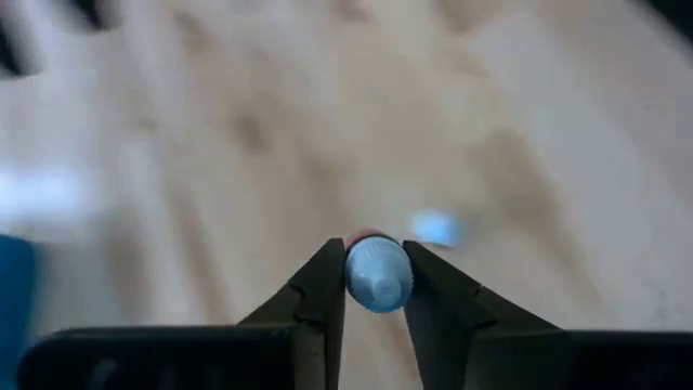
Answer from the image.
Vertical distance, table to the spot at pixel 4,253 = 0.034 metres.
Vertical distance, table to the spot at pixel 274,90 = 0.000 metres.
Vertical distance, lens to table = 0.223 metres.
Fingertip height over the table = 0.113 metres.
